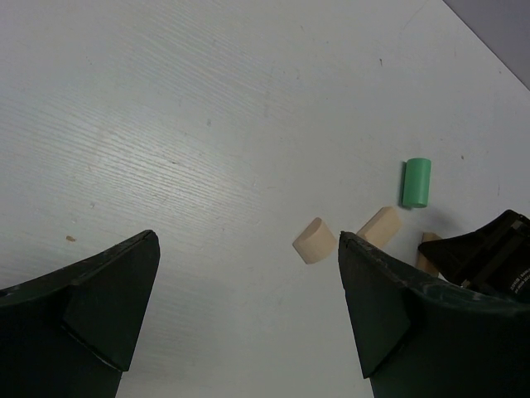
Input: Estimate the width of the rounded tan block located at (315, 244): is it below 2.9 cm?
1. No 2. Yes
Output: 1
Input: Given the location of the pale tan block located at (378, 231), what camera-frame translation (left/right, up/down, forward/back) would bring the rounded tan block located at (315, 244) to it?
1. left by 8.2 cm, up by 0.8 cm, forward by 5.1 cm 2. right by 8.2 cm, up by 0.8 cm, forward by 5.1 cm
Output: 2
